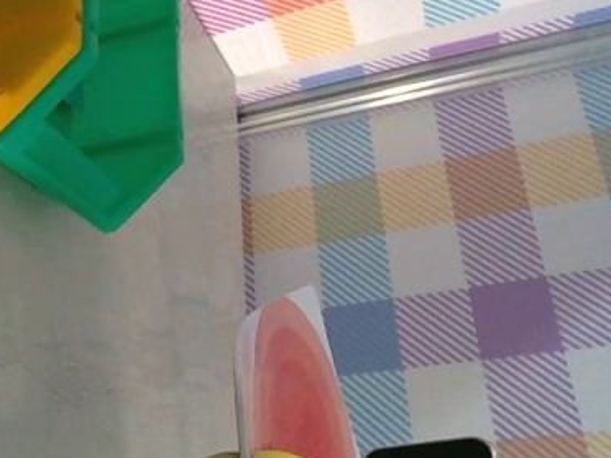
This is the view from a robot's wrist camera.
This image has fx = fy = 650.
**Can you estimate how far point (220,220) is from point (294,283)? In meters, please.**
~0.174 m

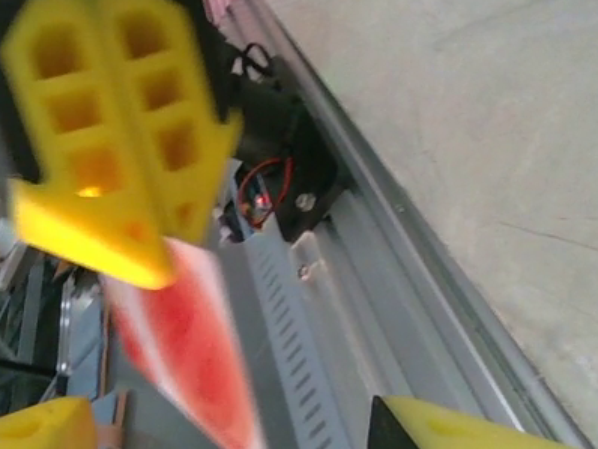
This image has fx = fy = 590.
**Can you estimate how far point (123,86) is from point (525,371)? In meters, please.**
~0.214 m

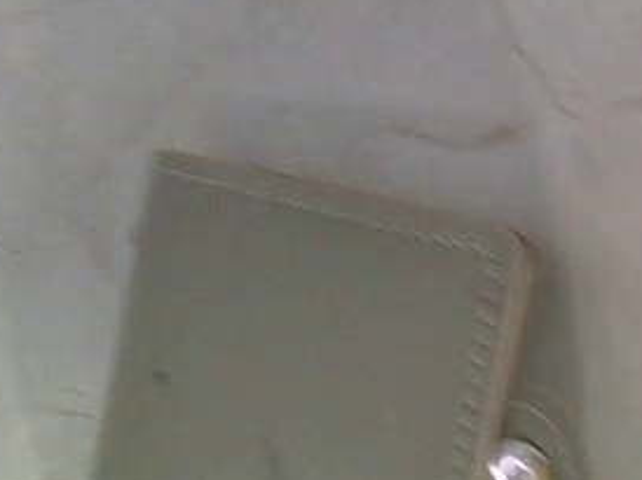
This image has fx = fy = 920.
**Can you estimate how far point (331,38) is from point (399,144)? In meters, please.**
~0.025 m

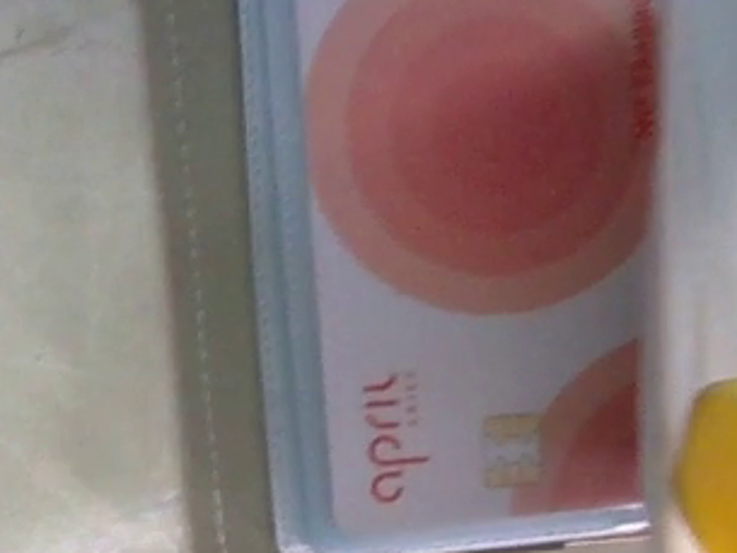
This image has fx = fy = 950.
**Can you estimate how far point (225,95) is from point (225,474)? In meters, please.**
~0.056 m

